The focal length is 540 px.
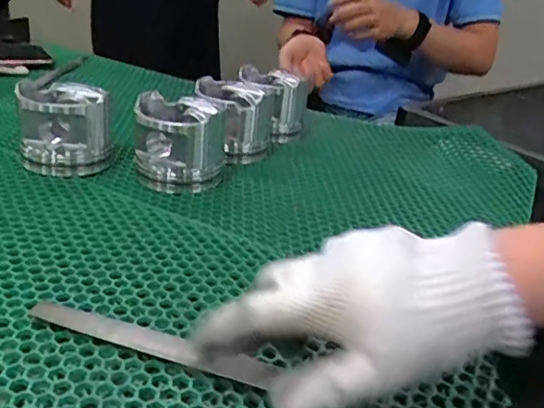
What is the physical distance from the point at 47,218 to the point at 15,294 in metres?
0.106

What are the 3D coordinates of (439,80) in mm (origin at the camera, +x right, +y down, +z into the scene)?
(350, -259, 1152)

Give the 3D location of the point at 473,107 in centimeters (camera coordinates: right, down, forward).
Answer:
(36.8, -17.7, 100.7)

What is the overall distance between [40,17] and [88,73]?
0.494m

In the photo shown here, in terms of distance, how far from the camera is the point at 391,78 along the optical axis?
109.4 centimetres

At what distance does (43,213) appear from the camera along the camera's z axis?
0.471 metres

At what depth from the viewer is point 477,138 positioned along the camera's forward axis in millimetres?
751

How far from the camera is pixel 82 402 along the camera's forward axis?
0.975 feet

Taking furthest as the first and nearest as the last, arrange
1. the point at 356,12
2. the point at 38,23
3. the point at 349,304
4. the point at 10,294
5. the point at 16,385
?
the point at 38,23
the point at 356,12
the point at 10,294
the point at 16,385
the point at 349,304

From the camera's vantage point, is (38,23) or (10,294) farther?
(38,23)

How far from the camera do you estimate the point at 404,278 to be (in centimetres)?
25.4

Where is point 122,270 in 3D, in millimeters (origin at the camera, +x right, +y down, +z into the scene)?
(-114, 50, 411)

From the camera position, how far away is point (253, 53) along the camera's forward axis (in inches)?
64.25

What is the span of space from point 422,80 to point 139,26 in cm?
76.0

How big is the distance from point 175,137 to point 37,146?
139 millimetres

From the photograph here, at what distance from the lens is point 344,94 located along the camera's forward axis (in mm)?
1078

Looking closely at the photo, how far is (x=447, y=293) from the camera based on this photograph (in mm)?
243

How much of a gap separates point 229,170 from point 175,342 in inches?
11.94

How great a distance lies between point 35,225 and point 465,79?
985 millimetres

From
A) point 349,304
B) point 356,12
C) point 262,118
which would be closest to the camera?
point 349,304

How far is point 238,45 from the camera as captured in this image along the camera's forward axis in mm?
1639

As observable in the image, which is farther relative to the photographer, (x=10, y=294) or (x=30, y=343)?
(x=10, y=294)

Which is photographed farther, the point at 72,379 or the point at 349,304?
the point at 72,379
